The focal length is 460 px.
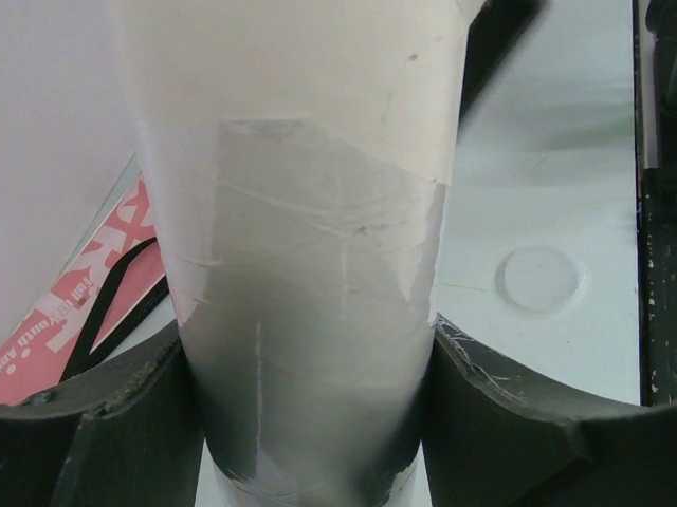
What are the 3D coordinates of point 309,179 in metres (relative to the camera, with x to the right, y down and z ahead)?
(-0.004, -0.010, 0.064)

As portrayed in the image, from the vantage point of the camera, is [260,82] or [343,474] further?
[343,474]

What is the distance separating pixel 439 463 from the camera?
0.362 ft

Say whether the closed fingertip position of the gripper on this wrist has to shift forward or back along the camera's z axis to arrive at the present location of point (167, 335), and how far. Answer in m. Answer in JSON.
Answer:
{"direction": "back", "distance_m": 0.041}

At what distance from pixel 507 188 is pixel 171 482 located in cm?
42.5

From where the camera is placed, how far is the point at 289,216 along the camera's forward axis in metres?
0.067

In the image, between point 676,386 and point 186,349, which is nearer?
point 186,349

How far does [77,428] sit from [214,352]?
3.1cm

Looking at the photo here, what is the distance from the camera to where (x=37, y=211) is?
0.636m

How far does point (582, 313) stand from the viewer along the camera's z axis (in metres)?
0.364

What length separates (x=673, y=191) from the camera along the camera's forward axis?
0.383 m

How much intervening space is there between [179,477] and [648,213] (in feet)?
1.379

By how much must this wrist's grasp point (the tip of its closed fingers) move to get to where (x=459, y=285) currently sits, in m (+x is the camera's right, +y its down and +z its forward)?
(0.116, 0.011, 0.266)

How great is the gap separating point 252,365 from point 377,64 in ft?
0.182

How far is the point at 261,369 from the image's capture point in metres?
0.083

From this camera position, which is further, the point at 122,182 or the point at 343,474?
the point at 122,182

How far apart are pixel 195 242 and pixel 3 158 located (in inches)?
27.09

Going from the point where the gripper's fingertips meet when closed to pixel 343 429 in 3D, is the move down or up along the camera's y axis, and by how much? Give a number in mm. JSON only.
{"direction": "down", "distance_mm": 18}

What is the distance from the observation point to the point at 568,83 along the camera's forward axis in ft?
1.631

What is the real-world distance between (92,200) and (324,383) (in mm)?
747

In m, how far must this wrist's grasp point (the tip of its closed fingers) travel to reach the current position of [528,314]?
0.284

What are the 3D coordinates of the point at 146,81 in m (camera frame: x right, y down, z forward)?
(-0.027, -0.024, 0.062)

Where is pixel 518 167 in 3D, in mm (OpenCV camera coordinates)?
(181, -87, 462)

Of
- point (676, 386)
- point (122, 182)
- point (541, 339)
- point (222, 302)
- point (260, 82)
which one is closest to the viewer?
point (260, 82)

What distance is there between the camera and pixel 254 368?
8.4 centimetres

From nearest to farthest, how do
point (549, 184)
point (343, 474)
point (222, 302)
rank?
point (222, 302) < point (343, 474) < point (549, 184)

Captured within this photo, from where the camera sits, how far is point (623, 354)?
1.108 ft
